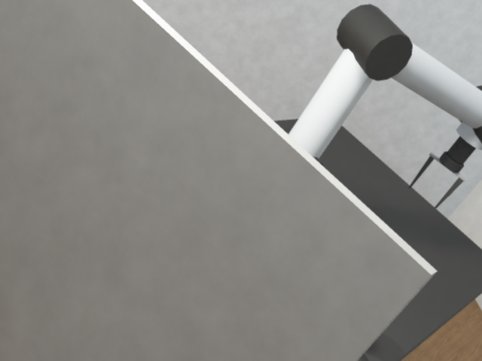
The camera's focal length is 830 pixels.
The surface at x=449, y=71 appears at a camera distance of 1.8 m.
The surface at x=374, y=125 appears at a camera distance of 4.7 m.
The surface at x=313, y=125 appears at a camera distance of 1.7 m.
